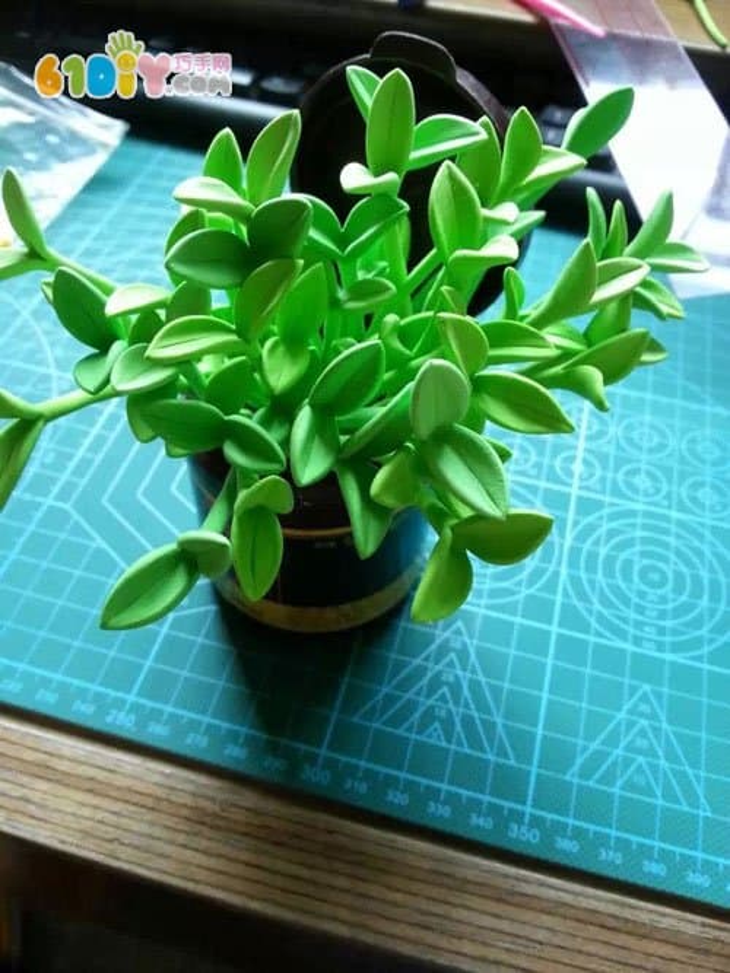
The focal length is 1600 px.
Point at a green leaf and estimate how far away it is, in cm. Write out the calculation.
Pixel: (390, 124)
Edges: (381, 174), (397, 67)
Size in pixels = √((397 − 381)² + (174 − 67)²) = 108 px
Actual size ≈ 2.6 cm
Depth = focal length × actual size / size in pixels = 1600 × 2.6 / 108 = 38.5 cm
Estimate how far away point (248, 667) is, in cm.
48.5
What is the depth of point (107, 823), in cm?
44.3
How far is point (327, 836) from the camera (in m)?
0.444
